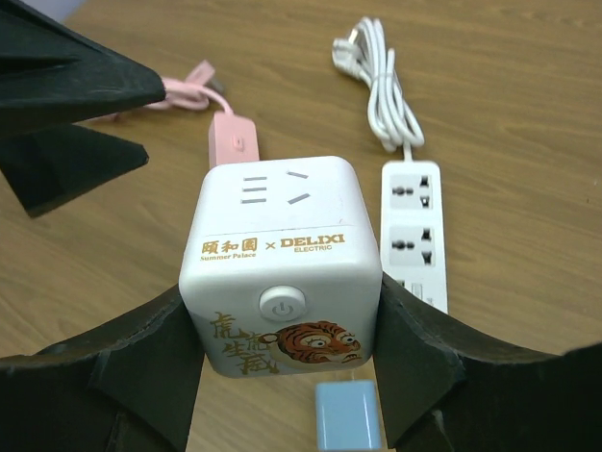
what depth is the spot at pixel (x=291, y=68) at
0.449 m
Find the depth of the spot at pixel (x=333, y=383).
0.260 m
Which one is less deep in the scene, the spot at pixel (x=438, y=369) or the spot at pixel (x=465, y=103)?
the spot at pixel (x=438, y=369)
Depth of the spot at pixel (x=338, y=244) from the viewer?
0.104 m
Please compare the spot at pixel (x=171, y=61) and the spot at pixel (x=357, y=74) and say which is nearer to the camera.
the spot at pixel (x=357, y=74)
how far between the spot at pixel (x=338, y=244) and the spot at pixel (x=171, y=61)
0.481 m
